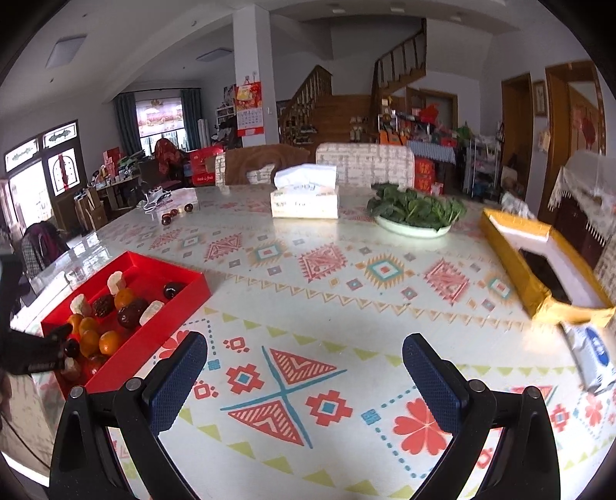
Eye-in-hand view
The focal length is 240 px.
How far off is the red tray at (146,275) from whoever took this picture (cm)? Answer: 34.2 cm
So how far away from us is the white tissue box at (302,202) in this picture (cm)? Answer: 46.6 cm
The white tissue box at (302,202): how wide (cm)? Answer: 6.9 cm
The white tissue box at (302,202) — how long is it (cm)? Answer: 13.8 cm
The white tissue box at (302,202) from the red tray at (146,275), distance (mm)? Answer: 329 mm
